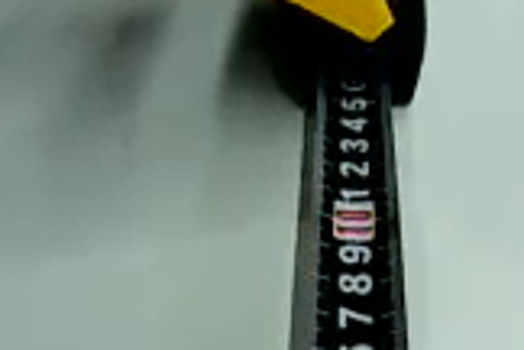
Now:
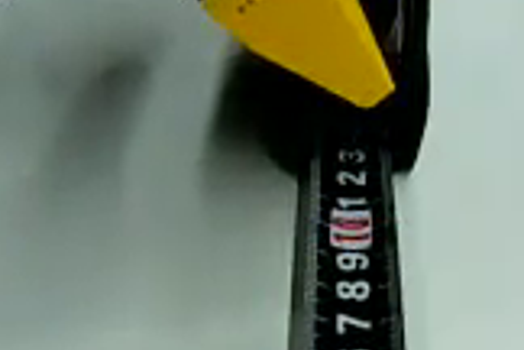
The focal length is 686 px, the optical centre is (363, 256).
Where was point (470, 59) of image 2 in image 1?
[468, 11]
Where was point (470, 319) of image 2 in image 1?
[469, 232]
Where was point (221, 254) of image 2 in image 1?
[238, 178]
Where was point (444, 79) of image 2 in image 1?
[443, 28]
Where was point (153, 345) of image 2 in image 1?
[176, 257]
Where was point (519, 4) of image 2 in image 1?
out of view
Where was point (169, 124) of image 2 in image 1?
[187, 68]
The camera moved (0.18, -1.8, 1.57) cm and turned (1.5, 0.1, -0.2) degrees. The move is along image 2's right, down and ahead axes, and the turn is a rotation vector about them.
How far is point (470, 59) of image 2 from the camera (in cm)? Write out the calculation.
Same point in image 1: (468, 11)
Lens distortion: too large to triangulate
Depth ≈ 25.3 cm
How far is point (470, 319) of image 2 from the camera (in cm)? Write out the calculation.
Same point in image 1: (469, 232)
Lens distortion: small
Without the rotation = (469, 232) rotated by (-1.5, -0.1, 0.2) degrees = (468, 250)
Shift in y = 250 - 319 = -69 px
Pixels from centre = 250 - 256 = -6 px
Depth = (focal length * move down - pixels from centre * move ahead) / shift = (686 * (-1.8) - (-6) * 1.57) / (-69) = (-1234.8 - (-9.42)) / (-69) = -1225.38 / (-69) = 17.8 cm
